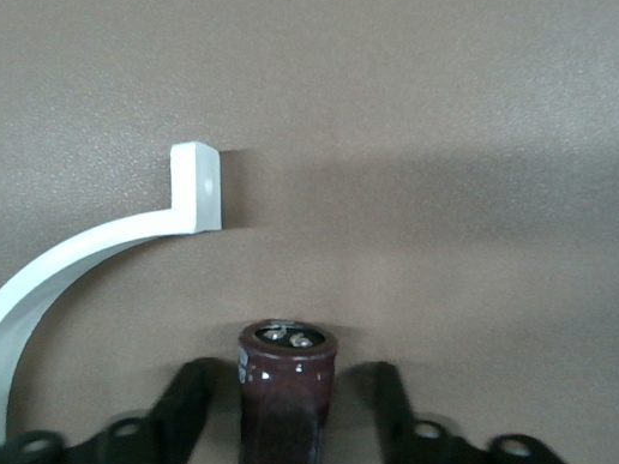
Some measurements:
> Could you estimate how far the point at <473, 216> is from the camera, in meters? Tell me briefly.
The depth of the point at <473, 216> is 0.148 meters.
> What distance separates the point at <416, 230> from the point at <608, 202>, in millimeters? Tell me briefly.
Measured in 3D, the distance from the point at <416, 230> to the point at <608, 202> is 62 millimeters.
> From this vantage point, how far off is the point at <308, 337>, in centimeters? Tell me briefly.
The point at <308, 337> sits 14.2 centimeters from the camera.
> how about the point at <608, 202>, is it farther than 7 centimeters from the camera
yes
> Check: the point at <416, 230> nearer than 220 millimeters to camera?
yes
